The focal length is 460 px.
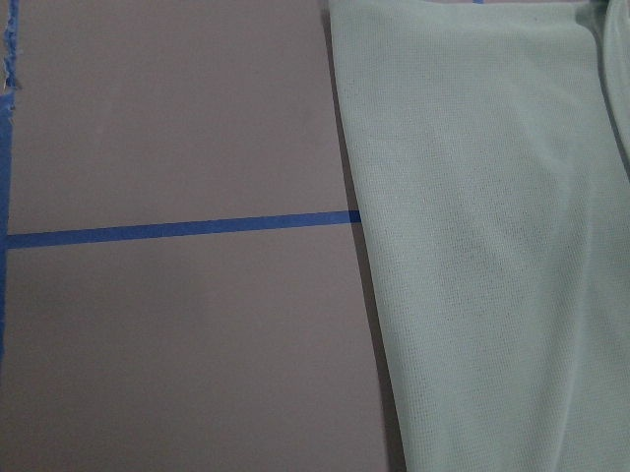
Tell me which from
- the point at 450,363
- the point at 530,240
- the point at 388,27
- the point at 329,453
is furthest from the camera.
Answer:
the point at 388,27

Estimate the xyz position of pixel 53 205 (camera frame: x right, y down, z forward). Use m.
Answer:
(-0.185, -0.024, 0.323)

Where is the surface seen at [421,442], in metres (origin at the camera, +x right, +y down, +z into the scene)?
(0.073, 0.140, 0.314)

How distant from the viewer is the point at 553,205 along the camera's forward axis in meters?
0.37

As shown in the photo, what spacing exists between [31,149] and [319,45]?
9.33 inches

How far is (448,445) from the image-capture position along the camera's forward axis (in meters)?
0.32

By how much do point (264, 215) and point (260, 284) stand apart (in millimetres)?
52

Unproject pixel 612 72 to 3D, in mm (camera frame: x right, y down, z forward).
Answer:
(273, -153, 419)

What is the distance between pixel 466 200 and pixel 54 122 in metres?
0.32

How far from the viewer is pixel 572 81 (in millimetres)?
410

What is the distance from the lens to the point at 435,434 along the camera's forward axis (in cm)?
31.7

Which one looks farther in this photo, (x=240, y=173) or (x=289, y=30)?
(x=289, y=30)

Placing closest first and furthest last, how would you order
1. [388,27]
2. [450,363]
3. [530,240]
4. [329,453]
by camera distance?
1. [329,453]
2. [450,363]
3. [530,240]
4. [388,27]

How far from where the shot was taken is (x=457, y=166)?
37.2 centimetres

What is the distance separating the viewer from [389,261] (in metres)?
0.34

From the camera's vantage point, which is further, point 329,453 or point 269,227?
point 269,227

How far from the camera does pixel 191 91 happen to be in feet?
1.17

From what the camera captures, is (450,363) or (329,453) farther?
(450,363)

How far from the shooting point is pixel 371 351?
1.075ft

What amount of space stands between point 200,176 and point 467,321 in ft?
0.74

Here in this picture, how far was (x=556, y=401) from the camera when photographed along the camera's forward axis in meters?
0.33

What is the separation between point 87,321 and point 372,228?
210 millimetres

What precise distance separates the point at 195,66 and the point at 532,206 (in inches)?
11.51
